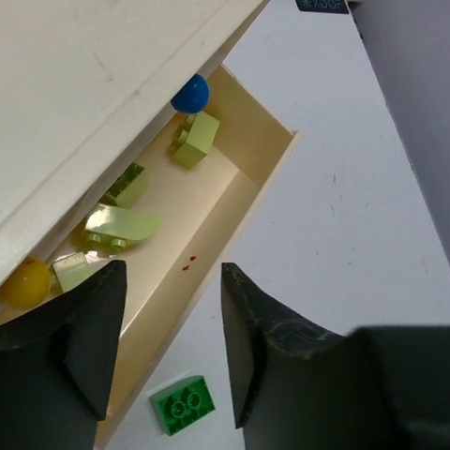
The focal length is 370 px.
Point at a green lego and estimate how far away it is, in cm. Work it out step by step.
Location: (183, 403)
Endpoints: (157, 418), (209, 391)
Size in the image = √((209 − 157)² + (418 − 391)²) = 59 px
True size ≈ 5.0 cm
Distance = focal length × true size ÷ size in the image = 370 × 5.0 ÷ 59 = 31.4 cm
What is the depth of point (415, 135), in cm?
59.2
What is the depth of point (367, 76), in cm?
56.1
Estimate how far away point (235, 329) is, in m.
0.101
